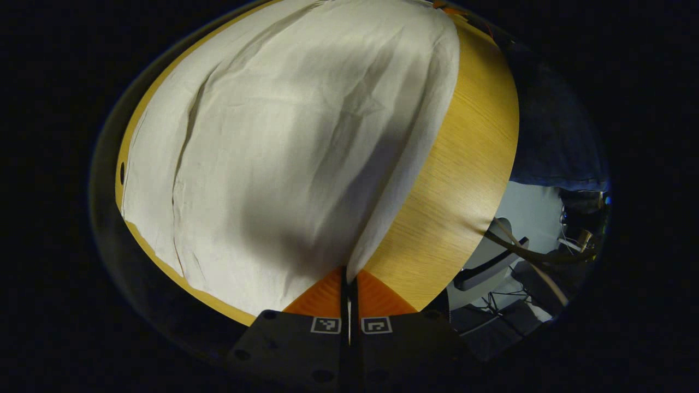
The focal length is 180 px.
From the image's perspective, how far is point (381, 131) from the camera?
109 mm

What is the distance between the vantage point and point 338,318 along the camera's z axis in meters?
0.066

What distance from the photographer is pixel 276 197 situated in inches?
4.61

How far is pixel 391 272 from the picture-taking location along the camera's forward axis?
0.133 meters

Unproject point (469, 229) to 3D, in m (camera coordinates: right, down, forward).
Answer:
(0.108, 0.031, 0.127)

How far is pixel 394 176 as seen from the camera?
0.380 ft

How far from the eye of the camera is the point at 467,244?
0.130 metres

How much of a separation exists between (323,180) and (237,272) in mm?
135

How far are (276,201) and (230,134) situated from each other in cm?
7.1

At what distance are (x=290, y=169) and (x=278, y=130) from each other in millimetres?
33

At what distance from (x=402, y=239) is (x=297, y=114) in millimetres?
129

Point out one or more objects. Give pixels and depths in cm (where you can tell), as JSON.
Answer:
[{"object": "trousers", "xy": [283, 147], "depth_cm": 10.8}, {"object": "grey chair", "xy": [491, 256]}, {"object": "yellow-brown wooden table", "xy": [464, 180], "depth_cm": 11.7}]

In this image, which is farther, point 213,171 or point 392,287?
point 392,287

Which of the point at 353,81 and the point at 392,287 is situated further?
the point at 392,287

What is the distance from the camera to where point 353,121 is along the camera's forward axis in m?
0.107

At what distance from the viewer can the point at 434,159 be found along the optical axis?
113mm

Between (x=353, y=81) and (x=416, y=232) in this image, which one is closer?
(x=353, y=81)

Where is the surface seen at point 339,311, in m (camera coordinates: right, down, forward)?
(-0.005, 0.069, 0.076)
